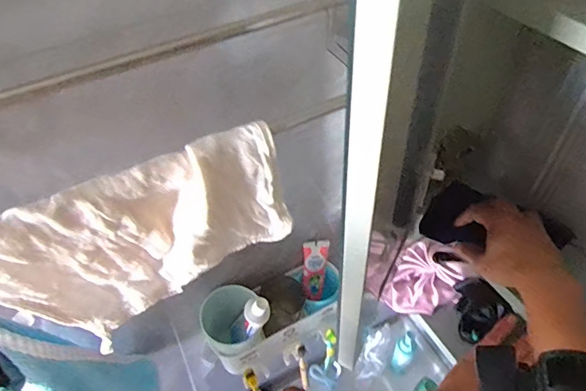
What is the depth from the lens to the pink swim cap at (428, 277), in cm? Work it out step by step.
Opposite edges: (449, 248), (399, 313)
Real span across the line of sight: about 12.2 cm
Span in the image = sqrt((449 - 399)^2 + (313 - 248)^2) = 82 px
Focal length: about 430 px
Distance from the camera = focal length * real span / span in the image = 430 * 12.2 / 82 = 64.0 cm
